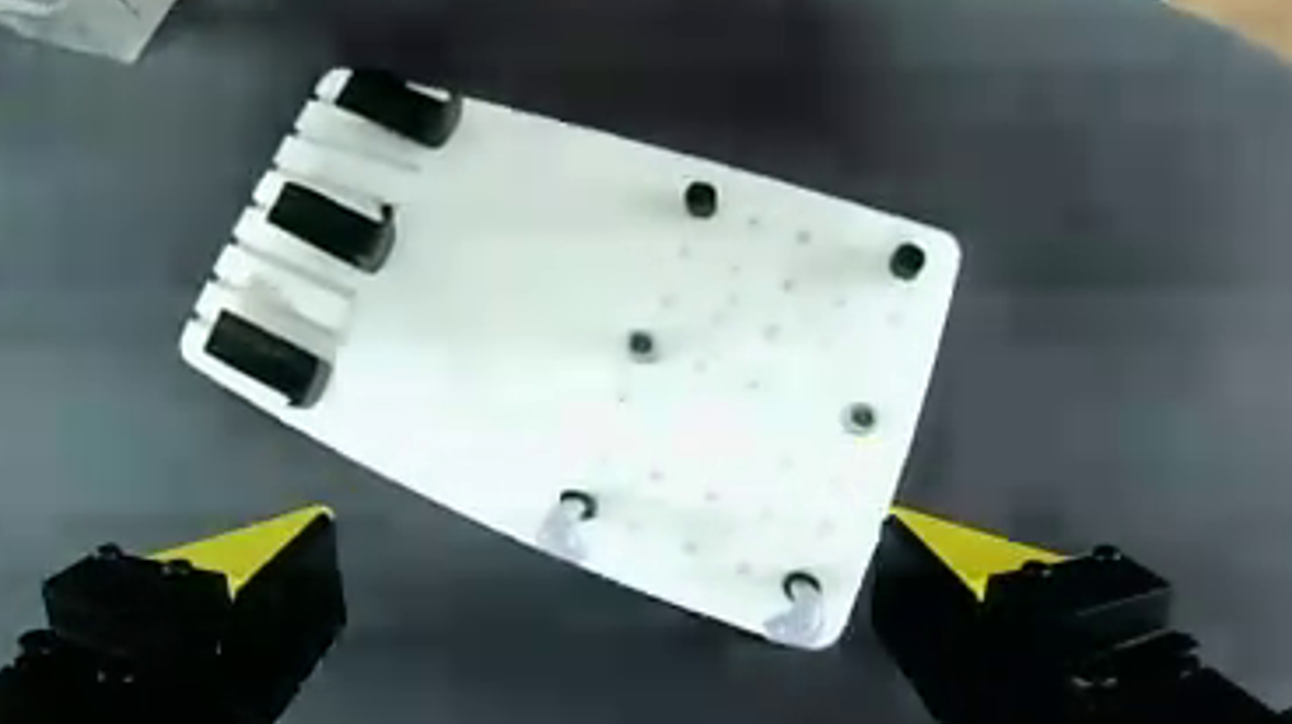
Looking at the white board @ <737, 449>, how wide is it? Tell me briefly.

For the white board @ <737, 449>, the width is 6.2in.

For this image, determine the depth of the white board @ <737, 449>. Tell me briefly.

The estimated depth of the white board @ <737, 449> from the camera is 9.8in.

